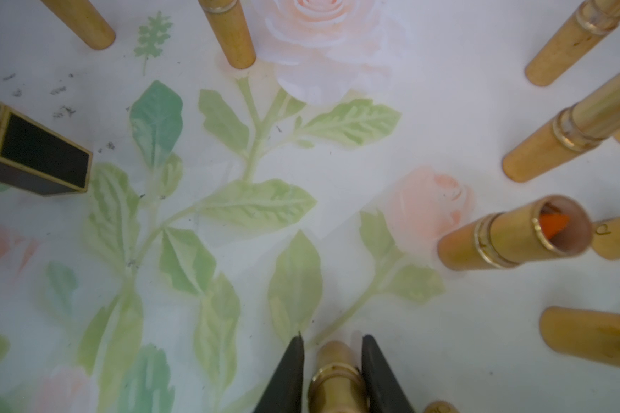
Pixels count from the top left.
Input: Am I closer to the gold bullet-shaped cap near 336,392 or to the gold lipstick tube near 577,137? Answer in a sentence.
Output: Of the gold bullet-shaped cap near 336,392 and the gold lipstick tube near 577,137, the fingers are closer to the gold bullet-shaped cap.
